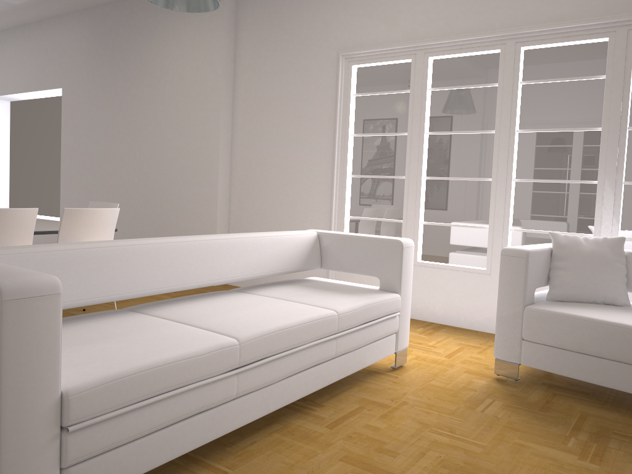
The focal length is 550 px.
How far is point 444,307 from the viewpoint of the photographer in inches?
192

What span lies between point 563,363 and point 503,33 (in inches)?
106

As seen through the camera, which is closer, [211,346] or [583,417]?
[211,346]

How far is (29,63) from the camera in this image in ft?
27.6

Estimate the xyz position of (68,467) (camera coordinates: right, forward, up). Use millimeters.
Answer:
(-757, 1676, -741)

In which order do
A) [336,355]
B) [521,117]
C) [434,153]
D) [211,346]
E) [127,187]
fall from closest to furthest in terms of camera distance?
1. [211,346]
2. [336,355]
3. [521,117]
4. [434,153]
5. [127,187]

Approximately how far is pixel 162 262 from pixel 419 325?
277 centimetres

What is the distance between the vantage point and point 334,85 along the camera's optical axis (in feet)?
17.9

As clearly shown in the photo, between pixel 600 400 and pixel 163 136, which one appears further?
pixel 163 136

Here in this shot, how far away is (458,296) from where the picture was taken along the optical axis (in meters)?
4.79

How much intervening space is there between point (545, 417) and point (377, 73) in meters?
3.47

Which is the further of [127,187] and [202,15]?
[127,187]

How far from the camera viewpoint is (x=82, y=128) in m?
7.66

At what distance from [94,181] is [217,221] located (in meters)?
2.41

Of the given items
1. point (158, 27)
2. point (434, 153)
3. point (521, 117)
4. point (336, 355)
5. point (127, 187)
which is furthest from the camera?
point (127, 187)

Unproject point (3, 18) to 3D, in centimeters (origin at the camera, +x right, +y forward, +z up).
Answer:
(-469, 822, 310)

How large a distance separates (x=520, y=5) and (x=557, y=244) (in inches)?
82.5

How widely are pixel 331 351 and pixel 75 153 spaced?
6.27 meters

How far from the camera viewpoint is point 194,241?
2.88m

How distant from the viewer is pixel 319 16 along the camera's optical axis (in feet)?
18.2

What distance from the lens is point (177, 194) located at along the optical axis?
6.57 meters

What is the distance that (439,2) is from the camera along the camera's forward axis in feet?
15.8

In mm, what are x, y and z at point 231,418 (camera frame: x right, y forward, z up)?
(-349, 2251, -792)
